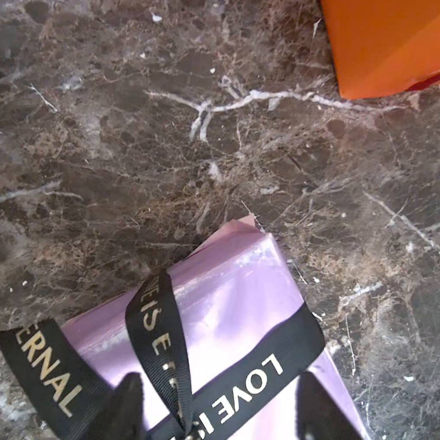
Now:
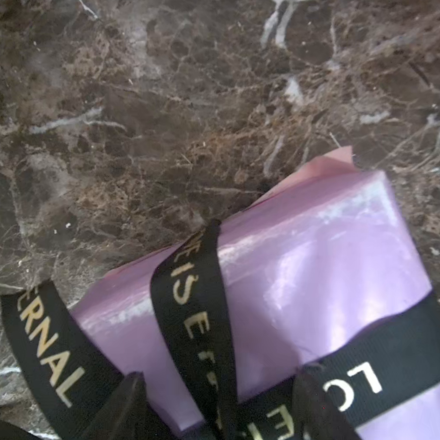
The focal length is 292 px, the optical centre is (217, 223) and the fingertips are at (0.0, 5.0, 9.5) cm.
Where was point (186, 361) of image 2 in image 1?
[154, 371]
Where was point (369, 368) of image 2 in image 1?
[274, 357]
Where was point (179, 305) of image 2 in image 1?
[148, 331]
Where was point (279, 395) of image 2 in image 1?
[219, 389]
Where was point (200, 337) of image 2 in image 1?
[164, 352]
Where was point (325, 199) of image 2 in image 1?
[239, 251]
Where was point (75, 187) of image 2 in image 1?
[33, 248]
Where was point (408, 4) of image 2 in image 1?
[283, 118]
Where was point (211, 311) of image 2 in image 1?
[171, 333]
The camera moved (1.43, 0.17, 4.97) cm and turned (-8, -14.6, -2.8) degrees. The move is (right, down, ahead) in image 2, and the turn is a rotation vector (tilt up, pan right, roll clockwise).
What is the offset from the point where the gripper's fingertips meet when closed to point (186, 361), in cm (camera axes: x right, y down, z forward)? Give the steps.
In image 1: (154, 371)
Lens distortion: small, but non-square pixels can throw off triangulation
Depth by eye ≈ 9.4 cm
Right of the camera ≈ -1.0 cm
Down from the camera ≈ 4.1 cm
From the fingertips = (right, down, depth) - fingertips = (-1.0, 4.1, 9.4) - (0.0, 5.0, 9.5) = (-1.0, -0.9, -0.1) cm
Between the fingers? yes
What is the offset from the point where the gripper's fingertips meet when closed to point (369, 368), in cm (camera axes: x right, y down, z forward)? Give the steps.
In image 1: (274, 357)
Lens distortion: small, but non-square pixels can throw off triangulation
Depth by eye ≈ 9.5 cm
Right of the camera ≈ 4.9 cm
Down from the camera ≈ 4.4 cm
From the fingertips = (right, down, depth) - fingertips = (4.9, 4.4, 9.5) - (0.0, 5.0, 9.5) = (4.9, -0.6, 0.0) cm
Between the fingers? maybe
